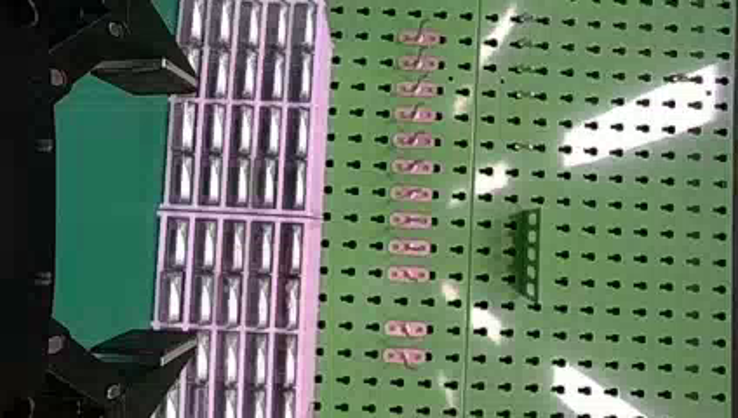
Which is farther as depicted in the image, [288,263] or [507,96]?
[507,96]

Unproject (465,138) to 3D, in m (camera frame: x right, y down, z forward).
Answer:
(0.178, -0.139, 0.706)

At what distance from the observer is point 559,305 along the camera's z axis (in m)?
0.716

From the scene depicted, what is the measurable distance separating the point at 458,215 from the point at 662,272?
397 millimetres

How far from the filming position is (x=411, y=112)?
708mm

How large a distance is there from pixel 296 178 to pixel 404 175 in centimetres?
23.1

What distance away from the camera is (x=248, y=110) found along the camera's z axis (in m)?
0.552

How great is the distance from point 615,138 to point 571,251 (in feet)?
0.760

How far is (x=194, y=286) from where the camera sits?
0.539 m

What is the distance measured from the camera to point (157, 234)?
54.7 centimetres

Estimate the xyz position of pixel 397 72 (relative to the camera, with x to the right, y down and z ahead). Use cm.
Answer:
(5.1, -26.6, 71.2)

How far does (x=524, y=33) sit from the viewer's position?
28.17 inches

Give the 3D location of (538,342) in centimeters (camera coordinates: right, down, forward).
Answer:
(31.0, 23.9, 69.0)

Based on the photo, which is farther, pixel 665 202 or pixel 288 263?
pixel 665 202

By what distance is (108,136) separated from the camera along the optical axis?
0.445 meters

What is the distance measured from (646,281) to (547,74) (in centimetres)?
43.1

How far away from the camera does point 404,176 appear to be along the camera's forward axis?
70.3 cm

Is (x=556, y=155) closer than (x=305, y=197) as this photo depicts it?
No

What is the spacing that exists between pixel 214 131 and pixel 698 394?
958mm

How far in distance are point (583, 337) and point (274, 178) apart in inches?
25.13

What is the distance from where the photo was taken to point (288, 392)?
1.752 feet
